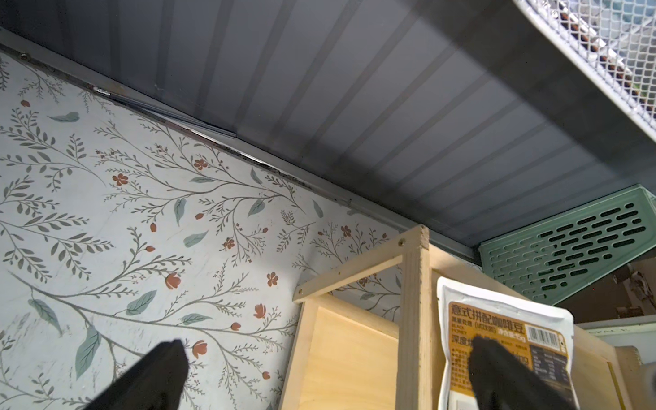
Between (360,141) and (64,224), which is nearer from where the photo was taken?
(64,224)

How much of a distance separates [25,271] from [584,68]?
466mm

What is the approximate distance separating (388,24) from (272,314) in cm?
33.7

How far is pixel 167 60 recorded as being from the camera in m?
0.371

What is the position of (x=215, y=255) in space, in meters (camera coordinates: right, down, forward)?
(-0.137, 0.056, 0.370)

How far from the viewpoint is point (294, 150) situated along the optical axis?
0.488m

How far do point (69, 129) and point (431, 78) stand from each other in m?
0.421

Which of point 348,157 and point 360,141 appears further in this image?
point 348,157

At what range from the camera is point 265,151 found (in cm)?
49.8

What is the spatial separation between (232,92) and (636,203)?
59.6 cm

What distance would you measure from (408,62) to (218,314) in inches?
13.50

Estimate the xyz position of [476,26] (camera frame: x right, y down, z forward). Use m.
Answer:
(0.148, -0.167, 0.293)

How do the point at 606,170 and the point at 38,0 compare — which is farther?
the point at 606,170

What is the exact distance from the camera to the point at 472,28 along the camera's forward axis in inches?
11.60

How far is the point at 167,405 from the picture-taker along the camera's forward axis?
0.303 feet

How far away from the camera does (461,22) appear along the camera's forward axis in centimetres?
29.1

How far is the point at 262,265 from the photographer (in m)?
0.396

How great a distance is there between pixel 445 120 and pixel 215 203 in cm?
32.0

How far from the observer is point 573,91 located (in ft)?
1.113

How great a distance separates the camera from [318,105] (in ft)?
1.325

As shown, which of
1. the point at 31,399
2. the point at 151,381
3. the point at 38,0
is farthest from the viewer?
the point at 38,0

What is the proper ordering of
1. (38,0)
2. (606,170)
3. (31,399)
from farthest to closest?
(606,170), (38,0), (31,399)

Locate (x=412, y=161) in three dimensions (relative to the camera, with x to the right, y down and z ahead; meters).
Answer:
(0.133, -0.065, 0.474)
